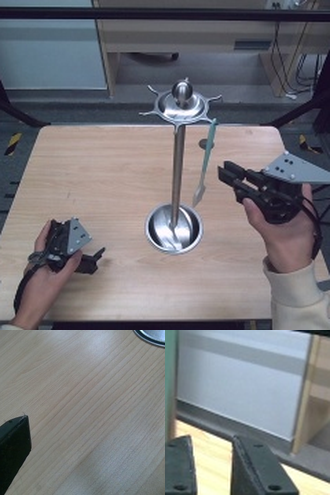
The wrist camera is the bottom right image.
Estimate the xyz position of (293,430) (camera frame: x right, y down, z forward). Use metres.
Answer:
(0.218, 0.091, 1.741)

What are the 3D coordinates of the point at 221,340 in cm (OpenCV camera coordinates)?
(-13.4, -36.0, 173.2)

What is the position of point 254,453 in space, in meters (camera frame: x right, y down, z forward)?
(0.002, 0.011, 0.093)

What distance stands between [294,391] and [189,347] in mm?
622

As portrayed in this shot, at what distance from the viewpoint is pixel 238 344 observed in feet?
5.56

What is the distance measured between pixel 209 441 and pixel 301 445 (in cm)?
125.1

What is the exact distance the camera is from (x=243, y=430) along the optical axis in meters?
1.86

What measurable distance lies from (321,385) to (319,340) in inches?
7.75

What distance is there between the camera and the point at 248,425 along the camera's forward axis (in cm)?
184.8

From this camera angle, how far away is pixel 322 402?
193.1cm

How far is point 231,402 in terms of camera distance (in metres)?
1.84

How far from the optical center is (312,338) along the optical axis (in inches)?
60.18

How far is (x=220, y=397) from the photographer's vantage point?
73.42 inches

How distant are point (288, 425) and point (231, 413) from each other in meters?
0.33

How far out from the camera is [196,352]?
6.014ft

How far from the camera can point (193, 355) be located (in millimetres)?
1849
